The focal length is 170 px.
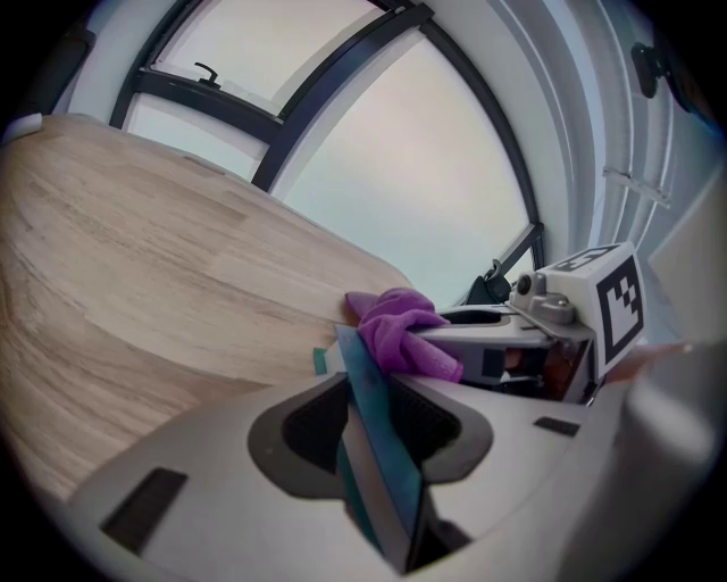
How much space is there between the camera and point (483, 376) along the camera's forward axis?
0.086 metres

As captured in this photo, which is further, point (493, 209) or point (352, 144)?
point (493, 209)

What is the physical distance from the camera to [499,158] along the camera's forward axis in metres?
0.699

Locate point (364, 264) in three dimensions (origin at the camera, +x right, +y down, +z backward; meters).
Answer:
(0.000, -0.062, -0.401)

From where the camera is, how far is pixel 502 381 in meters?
0.081

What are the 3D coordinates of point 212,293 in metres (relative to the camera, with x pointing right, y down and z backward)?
(-0.113, 0.002, -0.105)

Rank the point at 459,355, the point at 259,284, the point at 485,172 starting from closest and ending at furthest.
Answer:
the point at 459,355 < the point at 259,284 < the point at 485,172

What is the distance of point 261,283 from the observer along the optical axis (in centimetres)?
14.9

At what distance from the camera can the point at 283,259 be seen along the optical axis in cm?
20.1

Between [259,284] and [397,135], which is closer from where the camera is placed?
[259,284]

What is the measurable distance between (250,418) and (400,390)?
72mm

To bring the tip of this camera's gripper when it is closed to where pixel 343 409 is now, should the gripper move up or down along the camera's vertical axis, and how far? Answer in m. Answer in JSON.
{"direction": "down", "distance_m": 0.020}

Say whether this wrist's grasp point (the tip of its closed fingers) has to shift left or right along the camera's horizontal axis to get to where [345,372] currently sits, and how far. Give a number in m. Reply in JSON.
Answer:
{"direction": "left", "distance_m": 0.020}

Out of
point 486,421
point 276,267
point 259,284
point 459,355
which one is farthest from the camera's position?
point 276,267

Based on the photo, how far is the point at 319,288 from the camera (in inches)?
8.22

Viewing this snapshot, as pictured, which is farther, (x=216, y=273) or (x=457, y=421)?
(x=216, y=273)

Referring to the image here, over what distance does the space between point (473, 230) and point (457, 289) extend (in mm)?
497

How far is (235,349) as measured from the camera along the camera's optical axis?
0.091m

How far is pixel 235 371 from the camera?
0.082 metres

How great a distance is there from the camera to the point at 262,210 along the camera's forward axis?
0.865ft

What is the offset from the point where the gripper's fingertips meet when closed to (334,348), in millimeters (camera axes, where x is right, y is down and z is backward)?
(-31, -9, -18)

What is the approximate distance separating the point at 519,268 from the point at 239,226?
227.5 cm

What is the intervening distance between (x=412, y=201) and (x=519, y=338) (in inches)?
34.61

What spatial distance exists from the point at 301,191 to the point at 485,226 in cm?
113.6

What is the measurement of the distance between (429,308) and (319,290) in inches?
5.22

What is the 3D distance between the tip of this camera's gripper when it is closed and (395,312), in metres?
0.043

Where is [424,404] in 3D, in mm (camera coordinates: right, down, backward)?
(27, 50, -66)
